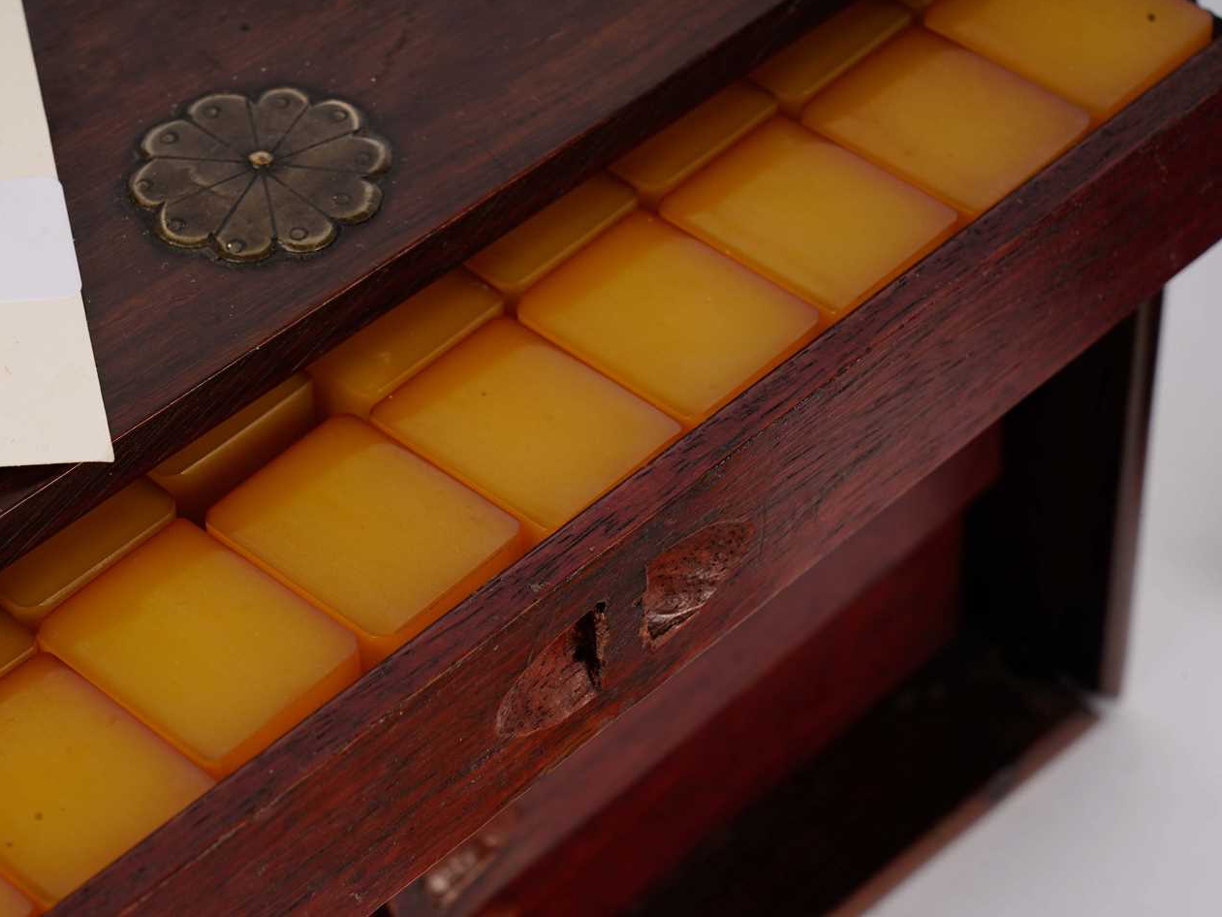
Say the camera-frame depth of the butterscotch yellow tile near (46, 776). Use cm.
Around 28.8 cm
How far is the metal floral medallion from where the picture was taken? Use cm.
Around 31.1 cm
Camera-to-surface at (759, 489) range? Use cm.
Around 30.2 cm
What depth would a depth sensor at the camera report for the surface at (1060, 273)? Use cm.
Around 32.0 cm
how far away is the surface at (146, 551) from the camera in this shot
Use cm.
Around 30.5 cm
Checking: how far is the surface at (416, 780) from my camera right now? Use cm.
Around 28.6 cm
